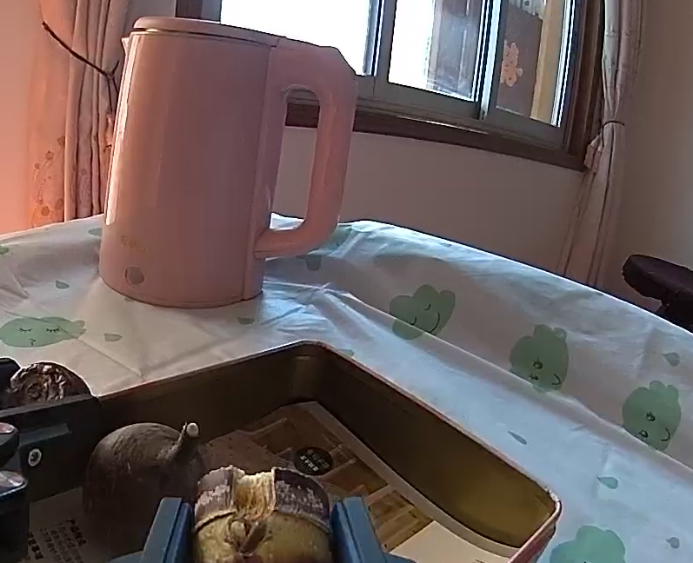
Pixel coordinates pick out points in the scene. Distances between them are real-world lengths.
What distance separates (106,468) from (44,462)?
45 mm

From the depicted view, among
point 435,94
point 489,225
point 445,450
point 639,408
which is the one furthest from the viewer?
point 489,225

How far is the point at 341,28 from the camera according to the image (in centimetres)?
135.7

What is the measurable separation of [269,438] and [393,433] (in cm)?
6.1

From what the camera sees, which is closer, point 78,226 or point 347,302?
point 347,302

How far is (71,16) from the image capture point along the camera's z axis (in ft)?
2.529

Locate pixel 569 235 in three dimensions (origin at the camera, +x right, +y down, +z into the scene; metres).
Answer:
(0.995, -0.235, 2.230)

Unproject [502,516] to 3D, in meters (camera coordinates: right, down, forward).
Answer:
(0.067, 0.092, 0.197)

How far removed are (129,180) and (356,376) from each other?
0.238 metres

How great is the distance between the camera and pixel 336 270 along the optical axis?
1.443 feet

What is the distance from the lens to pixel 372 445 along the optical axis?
0.815ft

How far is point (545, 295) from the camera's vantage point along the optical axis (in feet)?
1.270

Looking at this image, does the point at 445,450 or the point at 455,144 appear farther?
the point at 455,144

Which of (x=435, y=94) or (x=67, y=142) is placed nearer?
(x=67, y=142)

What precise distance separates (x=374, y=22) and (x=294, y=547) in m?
1.517

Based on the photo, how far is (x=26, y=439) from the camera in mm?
113

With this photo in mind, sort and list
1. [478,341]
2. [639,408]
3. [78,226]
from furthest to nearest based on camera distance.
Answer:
[78,226], [478,341], [639,408]

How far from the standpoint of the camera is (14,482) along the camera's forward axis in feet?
0.279

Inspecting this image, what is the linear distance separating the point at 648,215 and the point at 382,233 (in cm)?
222.7

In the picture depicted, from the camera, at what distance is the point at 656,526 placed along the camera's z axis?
0.762 ft

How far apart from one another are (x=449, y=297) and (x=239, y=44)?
0.237 m

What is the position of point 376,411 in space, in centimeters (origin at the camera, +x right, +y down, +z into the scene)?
(1.5, 6.0, 24.4)

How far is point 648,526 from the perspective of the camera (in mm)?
231
